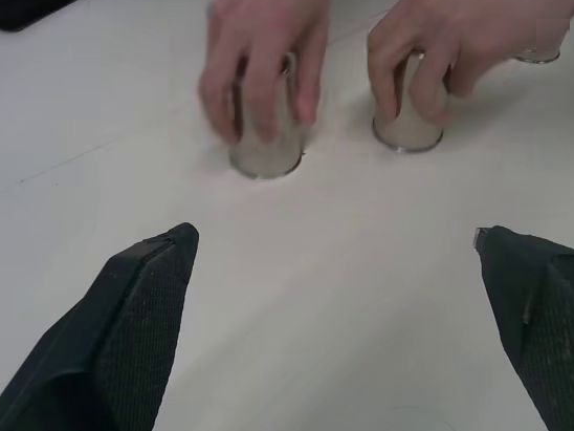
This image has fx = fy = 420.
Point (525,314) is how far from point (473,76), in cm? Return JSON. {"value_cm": 22.1}
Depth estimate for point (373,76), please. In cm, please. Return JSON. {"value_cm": 28.3}
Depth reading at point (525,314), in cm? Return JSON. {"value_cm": 7.8}
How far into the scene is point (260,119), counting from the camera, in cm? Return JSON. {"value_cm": 26.7}
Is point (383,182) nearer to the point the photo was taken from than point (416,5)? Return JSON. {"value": false}
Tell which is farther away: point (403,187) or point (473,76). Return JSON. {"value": "point (403,187)"}
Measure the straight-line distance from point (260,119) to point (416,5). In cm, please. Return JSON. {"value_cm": 12.1}
